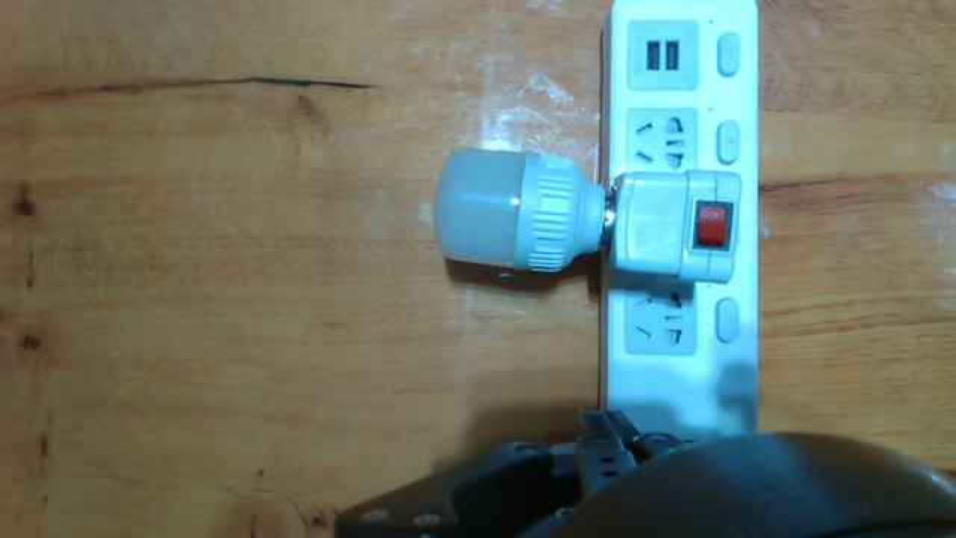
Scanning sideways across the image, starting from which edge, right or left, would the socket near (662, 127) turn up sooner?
Right.

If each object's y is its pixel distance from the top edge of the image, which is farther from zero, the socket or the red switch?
The red switch.

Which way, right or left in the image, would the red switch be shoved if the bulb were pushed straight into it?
Right.

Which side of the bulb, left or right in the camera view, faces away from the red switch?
Left.

